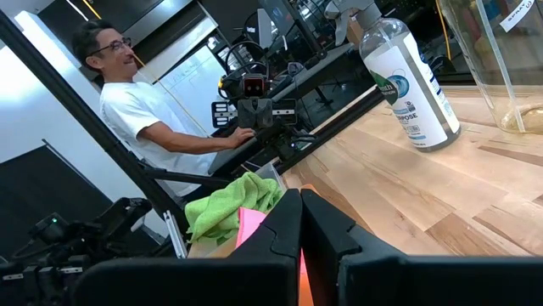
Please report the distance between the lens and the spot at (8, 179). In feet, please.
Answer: 6.8
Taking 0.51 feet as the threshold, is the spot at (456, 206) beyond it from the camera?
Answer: yep
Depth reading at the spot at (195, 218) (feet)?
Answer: 1.7
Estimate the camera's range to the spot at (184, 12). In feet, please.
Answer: 10.2
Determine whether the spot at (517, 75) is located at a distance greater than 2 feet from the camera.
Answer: nope
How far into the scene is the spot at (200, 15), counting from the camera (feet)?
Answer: 10.3
